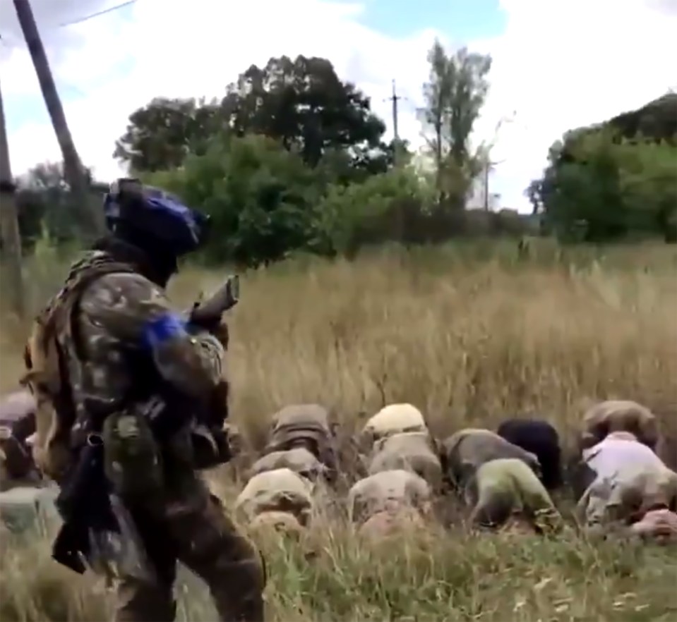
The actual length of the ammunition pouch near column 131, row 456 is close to 22 centimeters.
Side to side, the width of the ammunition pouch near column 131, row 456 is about 15 centimeters.
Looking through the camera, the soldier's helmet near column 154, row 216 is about 475 centimeters away.
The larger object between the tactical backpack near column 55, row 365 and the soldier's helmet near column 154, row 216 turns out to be the tactical backpack.
